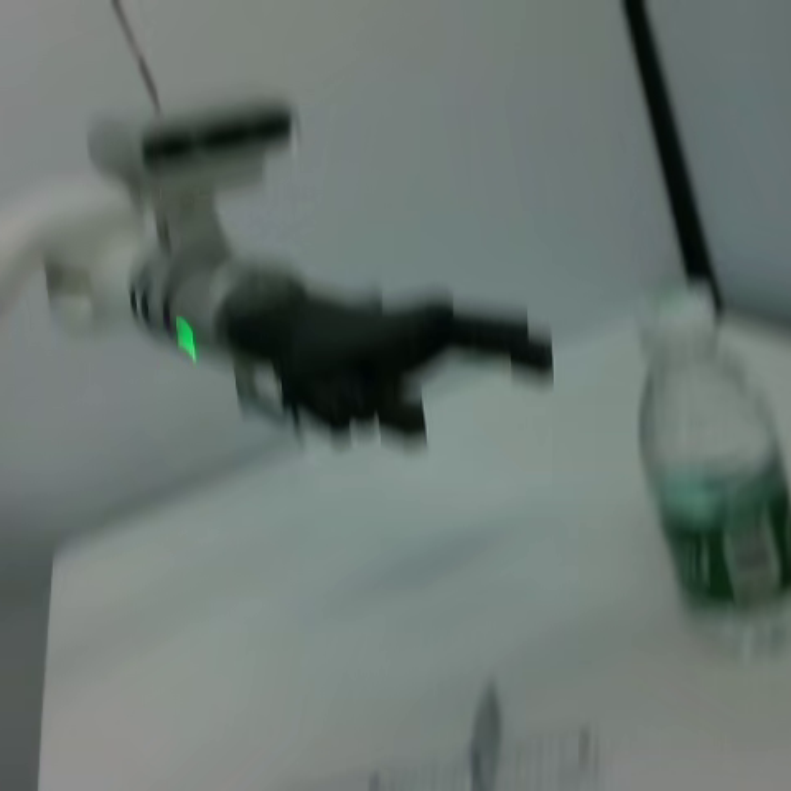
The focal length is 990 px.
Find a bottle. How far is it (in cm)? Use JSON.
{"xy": [707, 432], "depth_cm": 41.9}
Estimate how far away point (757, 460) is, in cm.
41.9
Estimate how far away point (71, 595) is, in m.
0.681
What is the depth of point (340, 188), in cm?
83.1
